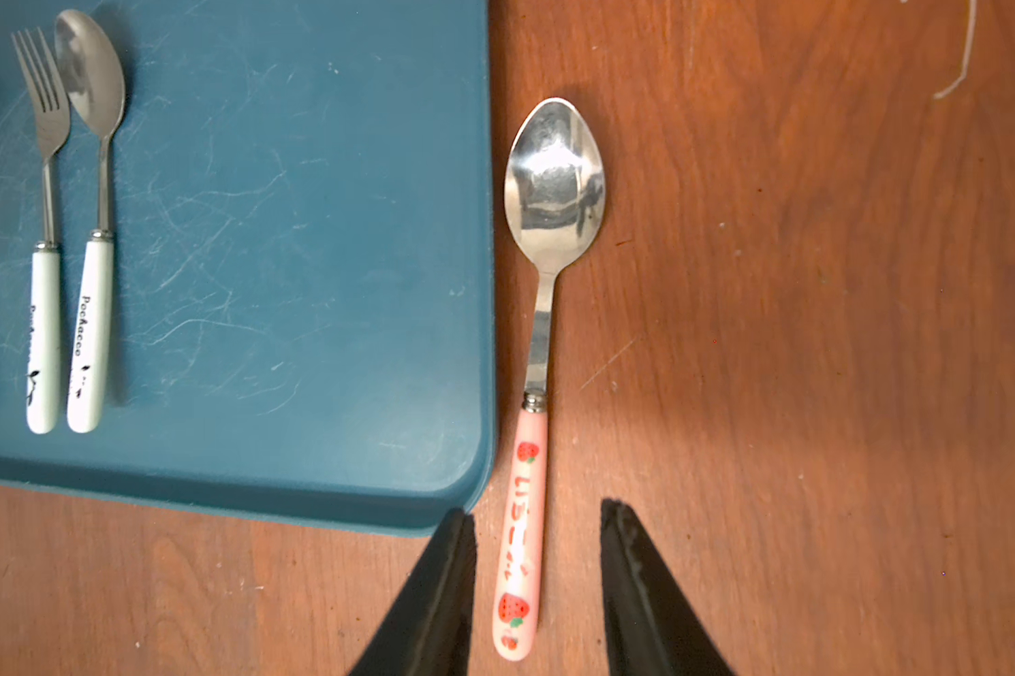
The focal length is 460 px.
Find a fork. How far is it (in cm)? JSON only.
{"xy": [39, 70], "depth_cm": 22.2}
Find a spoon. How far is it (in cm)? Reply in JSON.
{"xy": [552, 172], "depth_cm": 14.5}
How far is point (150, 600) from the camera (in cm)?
20.9
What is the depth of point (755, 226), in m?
0.143
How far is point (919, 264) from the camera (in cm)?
13.3
